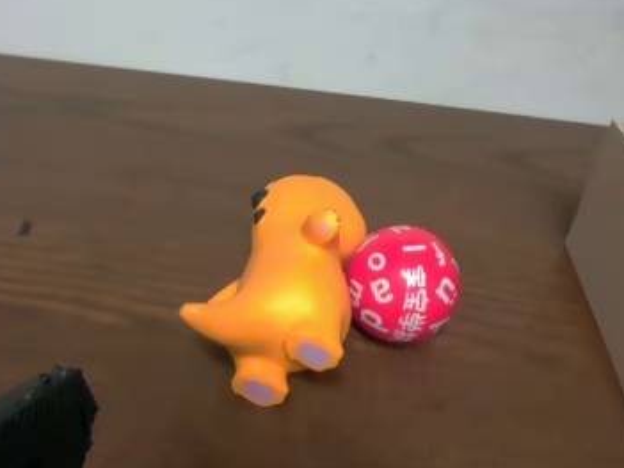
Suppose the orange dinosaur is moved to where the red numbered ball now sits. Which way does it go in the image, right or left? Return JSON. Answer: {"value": "right"}
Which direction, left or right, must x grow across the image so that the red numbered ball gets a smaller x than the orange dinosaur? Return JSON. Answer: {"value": "left"}
